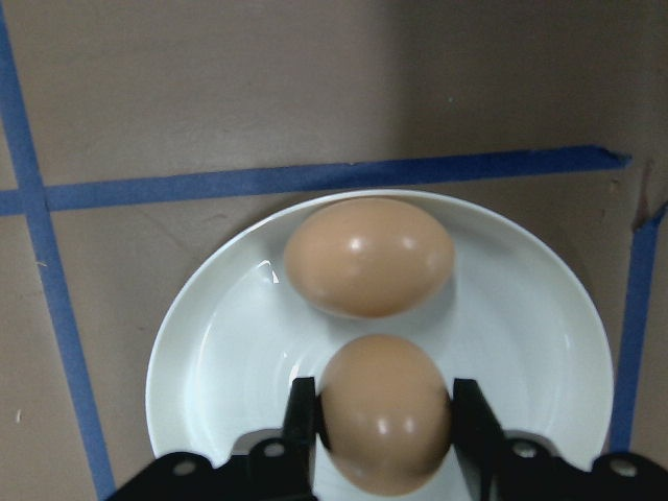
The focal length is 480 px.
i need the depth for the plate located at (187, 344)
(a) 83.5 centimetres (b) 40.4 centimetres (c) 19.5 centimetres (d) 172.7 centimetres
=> (c) 19.5 centimetres
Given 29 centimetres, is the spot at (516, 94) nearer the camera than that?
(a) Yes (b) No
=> (a) Yes
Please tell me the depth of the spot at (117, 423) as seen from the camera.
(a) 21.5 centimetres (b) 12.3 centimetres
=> (a) 21.5 centimetres
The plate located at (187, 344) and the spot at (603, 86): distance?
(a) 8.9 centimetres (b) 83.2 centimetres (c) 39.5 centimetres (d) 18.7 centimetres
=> (d) 18.7 centimetres
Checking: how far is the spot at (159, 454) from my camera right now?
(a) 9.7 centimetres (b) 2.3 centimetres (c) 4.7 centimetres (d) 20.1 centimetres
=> (d) 20.1 centimetres
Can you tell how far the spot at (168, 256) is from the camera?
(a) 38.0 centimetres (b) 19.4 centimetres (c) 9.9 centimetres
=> (b) 19.4 centimetres
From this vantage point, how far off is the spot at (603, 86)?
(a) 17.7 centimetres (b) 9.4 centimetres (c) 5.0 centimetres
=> (a) 17.7 centimetres
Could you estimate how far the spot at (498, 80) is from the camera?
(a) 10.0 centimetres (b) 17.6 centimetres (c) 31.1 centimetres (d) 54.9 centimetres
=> (b) 17.6 centimetres
